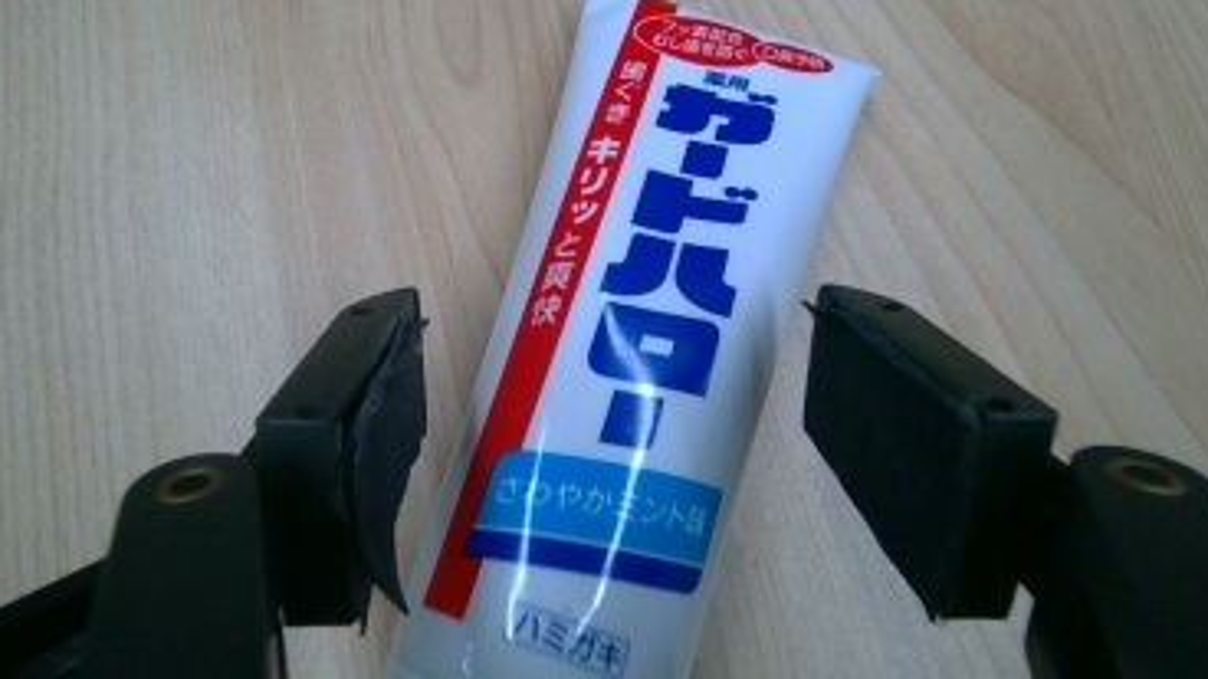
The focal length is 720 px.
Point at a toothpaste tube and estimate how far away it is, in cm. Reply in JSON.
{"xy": [710, 109], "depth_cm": 12.7}
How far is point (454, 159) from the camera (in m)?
0.14
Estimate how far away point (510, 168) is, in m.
0.14
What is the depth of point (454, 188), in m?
0.14
